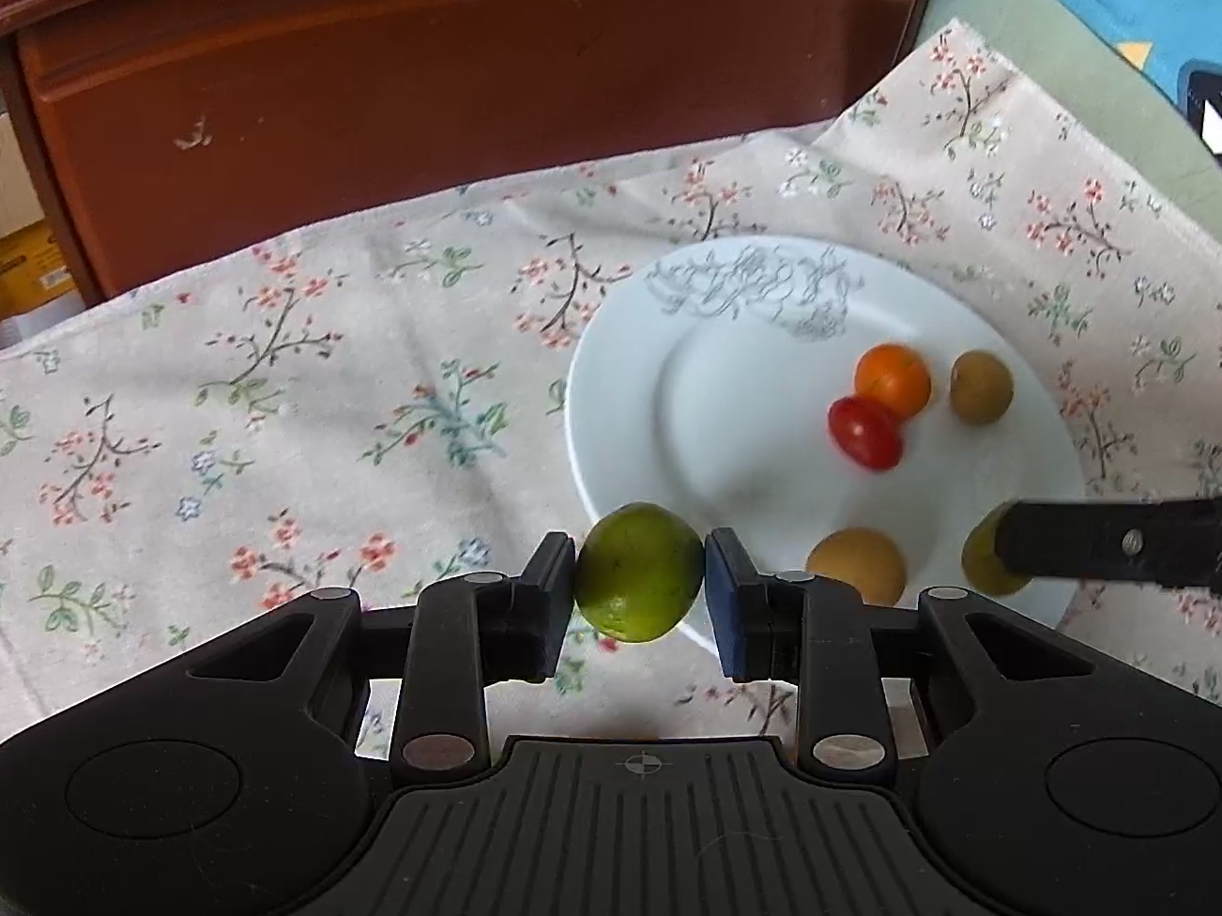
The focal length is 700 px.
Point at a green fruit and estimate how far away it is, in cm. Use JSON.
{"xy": [641, 562], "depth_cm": 14.4}
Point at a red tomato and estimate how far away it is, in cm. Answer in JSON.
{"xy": [860, 423], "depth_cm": 23.4}
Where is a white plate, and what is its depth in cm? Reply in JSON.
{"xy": [709, 368], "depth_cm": 26.0}
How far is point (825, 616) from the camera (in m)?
0.096
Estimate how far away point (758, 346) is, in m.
0.272
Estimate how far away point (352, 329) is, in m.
0.250
